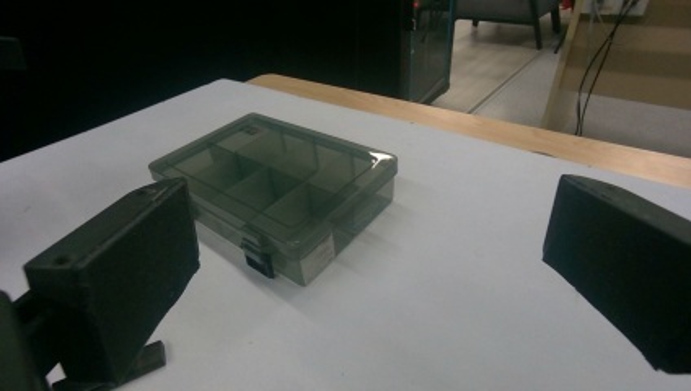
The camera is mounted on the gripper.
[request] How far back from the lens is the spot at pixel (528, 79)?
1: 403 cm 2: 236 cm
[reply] 2: 236 cm
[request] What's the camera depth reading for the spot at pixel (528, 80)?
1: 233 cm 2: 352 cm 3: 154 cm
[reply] 1: 233 cm
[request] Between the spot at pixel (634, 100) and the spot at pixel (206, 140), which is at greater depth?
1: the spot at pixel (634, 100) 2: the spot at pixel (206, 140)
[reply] 1: the spot at pixel (634, 100)
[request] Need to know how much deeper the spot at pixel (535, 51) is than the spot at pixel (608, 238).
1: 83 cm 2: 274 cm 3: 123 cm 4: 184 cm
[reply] 2: 274 cm
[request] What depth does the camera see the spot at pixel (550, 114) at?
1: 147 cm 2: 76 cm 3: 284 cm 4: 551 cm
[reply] 1: 147 cm
